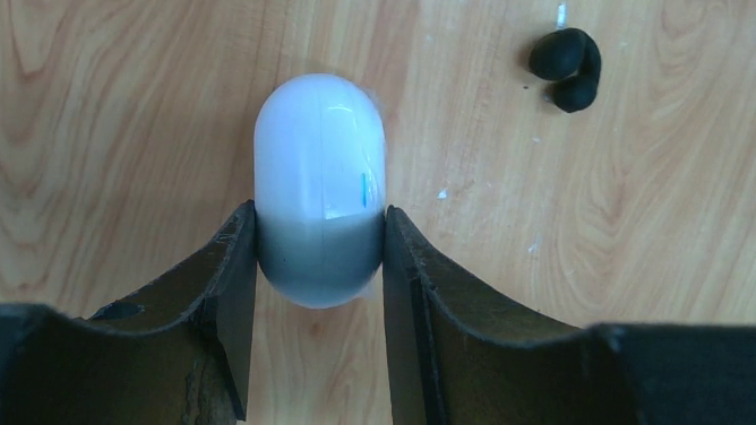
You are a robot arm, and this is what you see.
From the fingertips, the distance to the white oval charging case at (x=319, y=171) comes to 1.0 inches.
